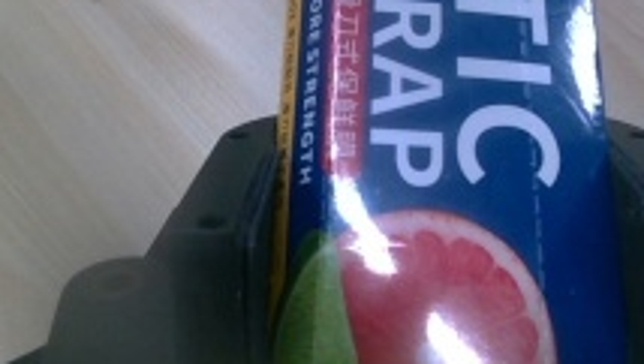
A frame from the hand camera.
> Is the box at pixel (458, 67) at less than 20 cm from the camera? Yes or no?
yes
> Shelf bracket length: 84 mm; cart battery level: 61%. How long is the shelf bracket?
84 mm
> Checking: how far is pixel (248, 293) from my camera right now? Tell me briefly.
Maybe 7.4 cm.
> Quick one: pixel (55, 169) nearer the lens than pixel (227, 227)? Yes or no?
no
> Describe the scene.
A glossy, mostly blue package with white lettering and a picture of cut pink citrus fruit is seen close up, between dark gripper parts. Behind it is a pale surface with a wood-like grain. Bright glare reflects off the package.
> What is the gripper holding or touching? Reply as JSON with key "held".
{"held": "plastic wrap box"}
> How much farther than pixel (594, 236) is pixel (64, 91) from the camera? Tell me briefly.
About 14.8 cm.
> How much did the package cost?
Can't tell from the photo.
